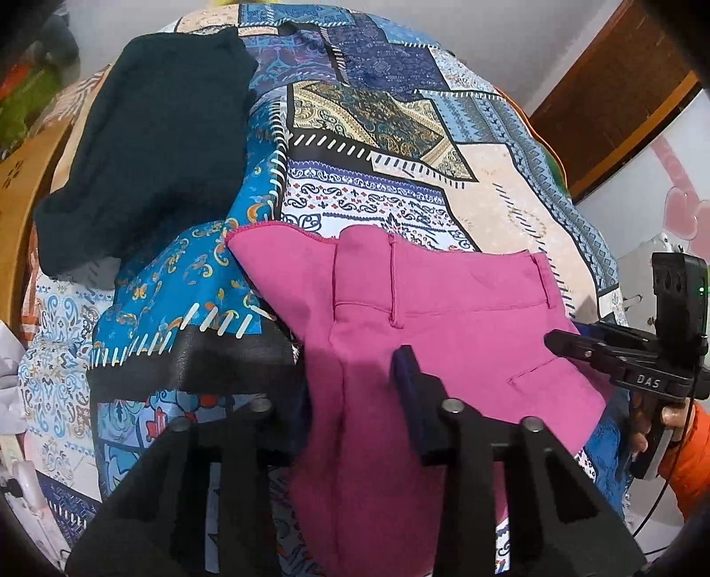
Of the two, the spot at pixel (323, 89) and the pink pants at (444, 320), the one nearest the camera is the pink pants at (444, 320).
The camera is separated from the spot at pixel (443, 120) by 352 millimeters.
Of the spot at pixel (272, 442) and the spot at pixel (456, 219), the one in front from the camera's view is the spot at pixel (272, 442).
